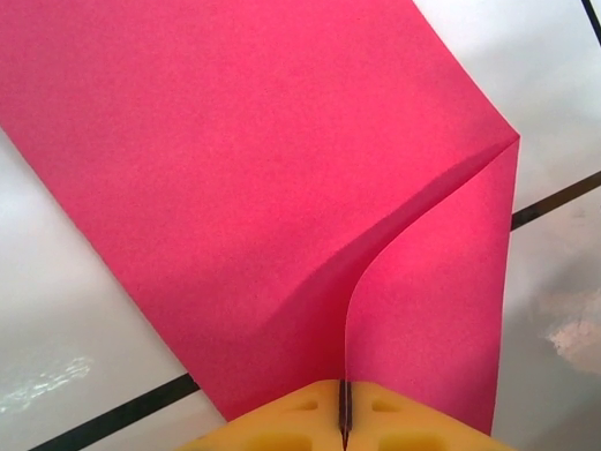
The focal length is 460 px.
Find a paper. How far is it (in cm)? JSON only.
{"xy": [261, 156], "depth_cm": 9.7}
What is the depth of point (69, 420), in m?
0.080
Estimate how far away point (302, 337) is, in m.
0.094
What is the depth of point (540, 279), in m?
0.122
